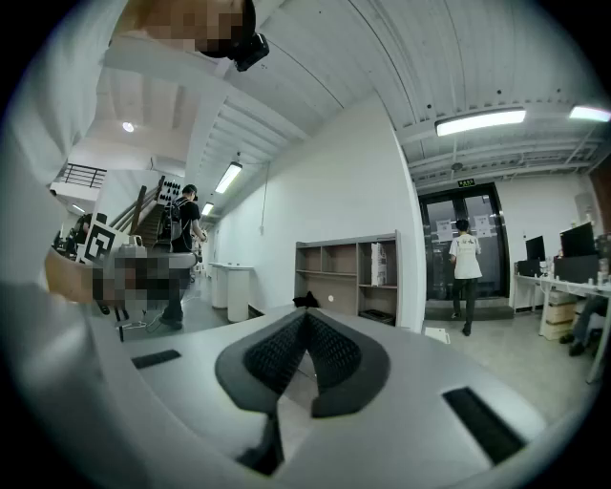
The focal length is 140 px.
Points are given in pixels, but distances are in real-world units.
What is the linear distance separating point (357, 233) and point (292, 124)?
152.1 centimetres

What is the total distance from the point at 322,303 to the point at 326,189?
1081 mm

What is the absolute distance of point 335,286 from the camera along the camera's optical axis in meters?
1.155

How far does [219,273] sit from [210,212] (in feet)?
12.075

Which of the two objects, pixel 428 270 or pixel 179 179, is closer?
pixel 428 270

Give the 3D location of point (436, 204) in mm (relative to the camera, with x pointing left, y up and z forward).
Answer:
(-2786, 764, 2444)

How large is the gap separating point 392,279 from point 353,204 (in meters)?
0.648

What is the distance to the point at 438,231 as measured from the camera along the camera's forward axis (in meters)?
2.376

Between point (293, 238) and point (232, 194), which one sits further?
point (232, 194)

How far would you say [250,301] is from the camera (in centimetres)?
224.6

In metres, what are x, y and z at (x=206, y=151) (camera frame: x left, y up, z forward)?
(1.874, 1.657, 2.110)

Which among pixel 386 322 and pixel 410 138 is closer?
pixel 386 322

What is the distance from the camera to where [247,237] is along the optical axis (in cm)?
263.4

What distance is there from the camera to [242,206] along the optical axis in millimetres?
3120

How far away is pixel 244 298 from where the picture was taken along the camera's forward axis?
1.863 meters

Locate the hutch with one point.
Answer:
(348, 278)

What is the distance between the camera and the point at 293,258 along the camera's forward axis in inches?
62.76

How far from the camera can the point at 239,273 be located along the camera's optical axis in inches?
73.02
